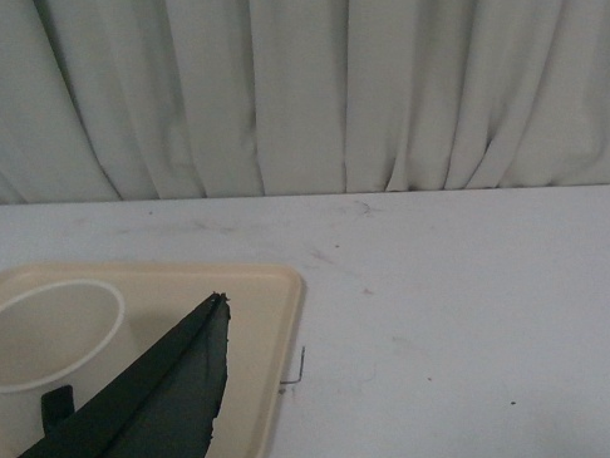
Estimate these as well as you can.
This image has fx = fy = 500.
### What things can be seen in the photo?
A white tabletop, a shallow tray, a round-rimmed container, a dark gripper and a pleated curtain are in view.

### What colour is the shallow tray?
Beige

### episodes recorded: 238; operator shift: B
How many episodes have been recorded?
238 episodes

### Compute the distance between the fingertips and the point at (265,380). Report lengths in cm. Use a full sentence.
From the fingertips, the distance to the point at (265,380) comes to 32.9 cm.

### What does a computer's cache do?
It keeps frequently used data close at hand so that it can be fetched more quickly.

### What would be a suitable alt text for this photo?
A dark gripper reaches over a tray holding a round-rimmed container, on a table in front of a curtain.

